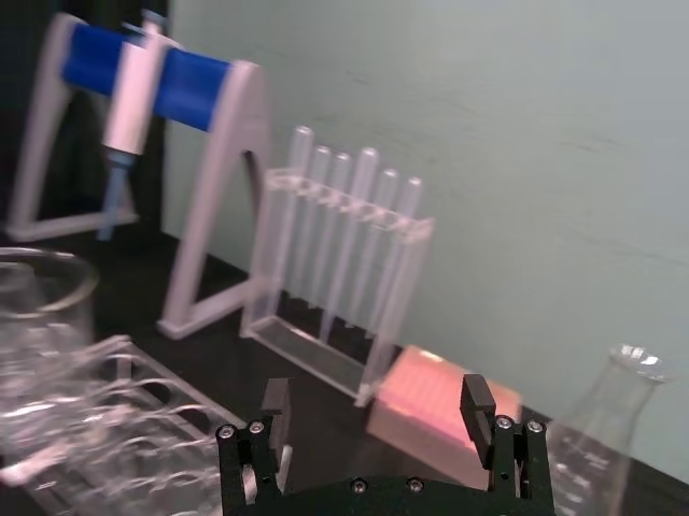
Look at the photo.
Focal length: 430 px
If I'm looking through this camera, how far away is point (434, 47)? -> 68.9 cm
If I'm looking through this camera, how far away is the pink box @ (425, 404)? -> 36.2 cm
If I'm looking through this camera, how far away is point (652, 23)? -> 55.7 cm
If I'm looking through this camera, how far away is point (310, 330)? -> 51.2 cm
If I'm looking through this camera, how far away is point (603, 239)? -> 65.1 cm
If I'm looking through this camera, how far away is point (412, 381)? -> 38.8 cm
